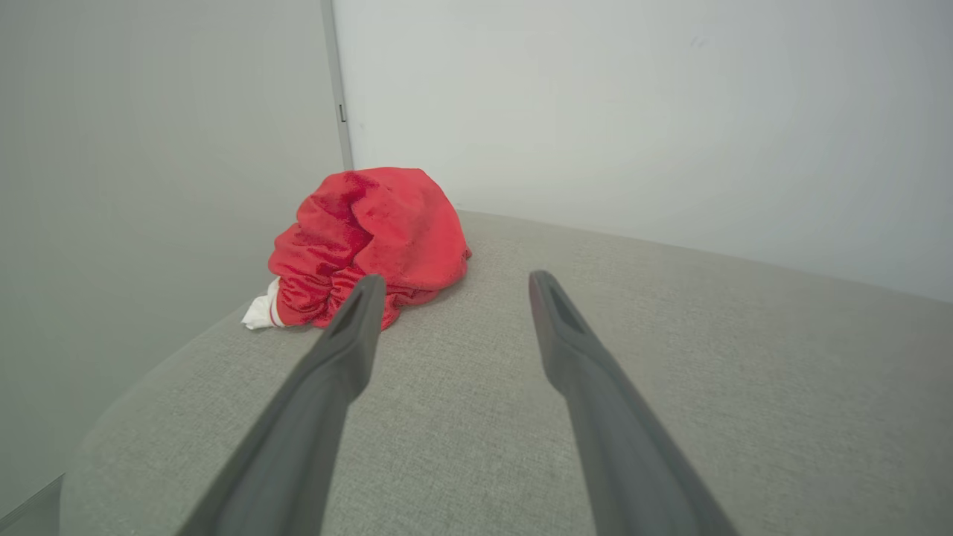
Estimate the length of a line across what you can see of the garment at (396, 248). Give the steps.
Actual span ≈ 18.0 cm
Opposite edges: (275, 248), (467, 248)
Span in the image = 467 - 275 = 192 px
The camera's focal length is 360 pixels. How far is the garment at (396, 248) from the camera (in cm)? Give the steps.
Depth = focal length * actual span / span in the image = 360 * 18.0 / 192 = 33.8 cm
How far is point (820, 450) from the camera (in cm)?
21.5
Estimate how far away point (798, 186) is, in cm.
55.2
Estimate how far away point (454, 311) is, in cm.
33.4
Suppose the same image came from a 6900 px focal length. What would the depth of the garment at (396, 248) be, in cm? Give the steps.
Depth = focal length * actual span / span in the image = 6900 * 18.0 / 192 = 646.9 cm
